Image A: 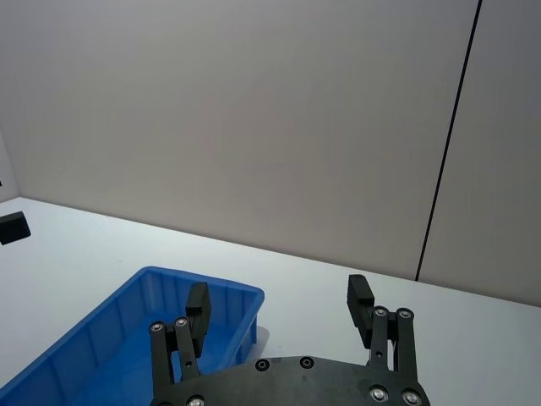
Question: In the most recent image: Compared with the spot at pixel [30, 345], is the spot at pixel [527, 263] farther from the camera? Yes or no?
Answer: Yes.

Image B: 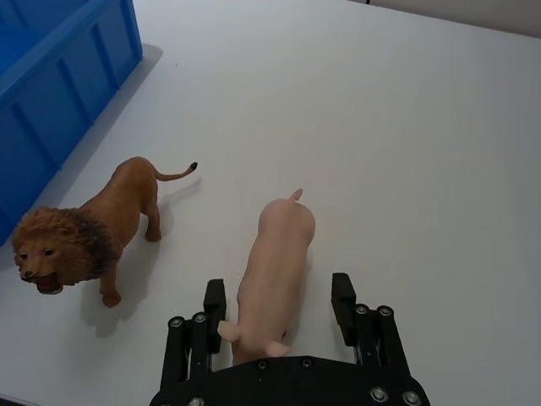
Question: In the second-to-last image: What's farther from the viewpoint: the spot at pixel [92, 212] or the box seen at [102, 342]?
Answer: spot at pixel [92, 212]

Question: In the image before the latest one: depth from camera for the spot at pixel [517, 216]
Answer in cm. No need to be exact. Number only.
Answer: 47

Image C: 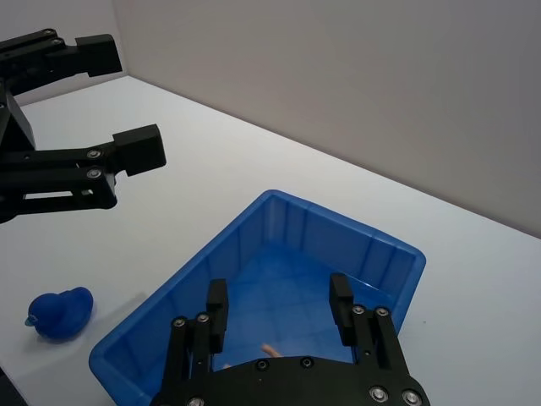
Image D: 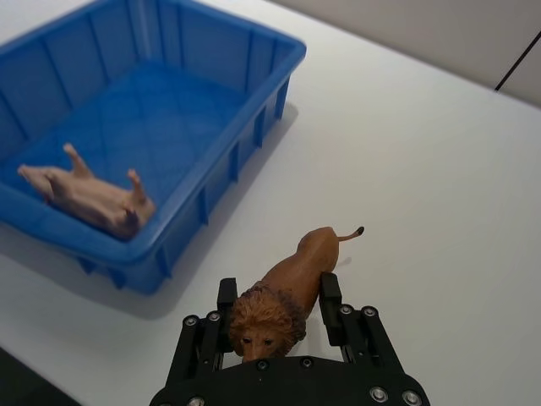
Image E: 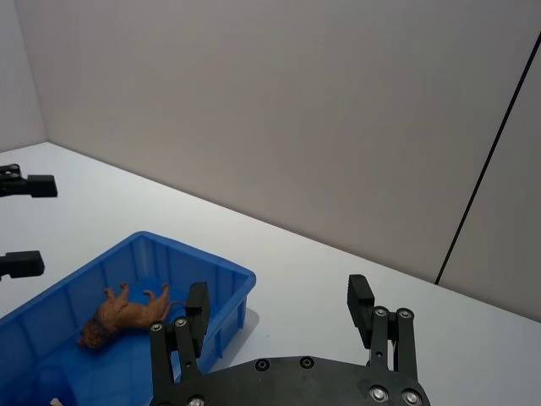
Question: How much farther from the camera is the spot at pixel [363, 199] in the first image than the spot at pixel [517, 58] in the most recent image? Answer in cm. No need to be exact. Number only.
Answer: 19

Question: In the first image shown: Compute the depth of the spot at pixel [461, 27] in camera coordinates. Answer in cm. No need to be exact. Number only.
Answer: 42

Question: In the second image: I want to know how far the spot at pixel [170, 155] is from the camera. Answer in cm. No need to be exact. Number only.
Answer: 24

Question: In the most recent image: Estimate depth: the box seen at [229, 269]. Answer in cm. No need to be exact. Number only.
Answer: 39

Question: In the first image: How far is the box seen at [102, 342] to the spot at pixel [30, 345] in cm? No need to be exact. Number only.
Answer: 12

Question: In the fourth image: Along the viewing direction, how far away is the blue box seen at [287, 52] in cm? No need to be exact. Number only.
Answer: 29

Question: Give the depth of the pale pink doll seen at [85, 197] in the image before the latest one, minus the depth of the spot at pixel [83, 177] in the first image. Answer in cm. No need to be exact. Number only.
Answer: -56

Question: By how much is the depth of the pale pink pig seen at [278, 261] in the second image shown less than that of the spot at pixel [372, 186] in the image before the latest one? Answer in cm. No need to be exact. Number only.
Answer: 14

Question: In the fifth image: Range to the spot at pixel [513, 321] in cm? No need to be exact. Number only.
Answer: 44

